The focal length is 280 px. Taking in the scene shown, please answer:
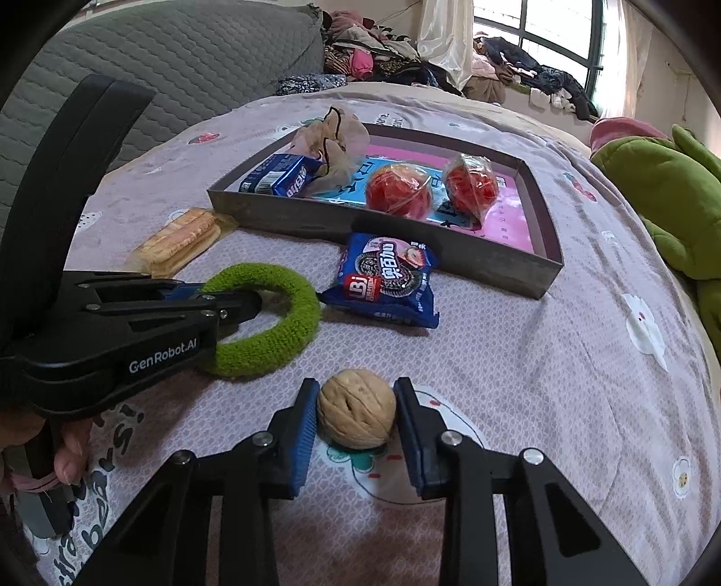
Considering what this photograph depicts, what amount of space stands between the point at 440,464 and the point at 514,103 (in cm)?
279.7

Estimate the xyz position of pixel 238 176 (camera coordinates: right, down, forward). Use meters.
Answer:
(-0.122, -0.141, 0.239)

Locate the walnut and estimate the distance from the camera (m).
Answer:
(357, 408), 0.098 m

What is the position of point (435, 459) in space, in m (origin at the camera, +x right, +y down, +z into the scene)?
(0.022, 0.041, 0.069)

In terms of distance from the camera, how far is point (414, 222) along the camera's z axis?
0.170 metres

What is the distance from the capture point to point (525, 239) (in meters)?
0.208

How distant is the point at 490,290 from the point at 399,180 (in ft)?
0.321

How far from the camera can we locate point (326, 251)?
0.648ft

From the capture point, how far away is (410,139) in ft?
1.027

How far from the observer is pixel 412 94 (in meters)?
0.837

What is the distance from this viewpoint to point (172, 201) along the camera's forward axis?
256mm

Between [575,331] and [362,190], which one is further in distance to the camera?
[362,190]

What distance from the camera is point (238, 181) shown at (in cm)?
24.0

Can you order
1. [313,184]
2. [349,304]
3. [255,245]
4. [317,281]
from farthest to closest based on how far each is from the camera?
[313,184], [255,245], [317,281], [349,304]

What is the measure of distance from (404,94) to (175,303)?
1.153m

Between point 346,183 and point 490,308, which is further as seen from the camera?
point 346,183

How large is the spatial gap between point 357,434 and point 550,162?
56.2cm

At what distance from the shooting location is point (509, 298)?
17.4 cm
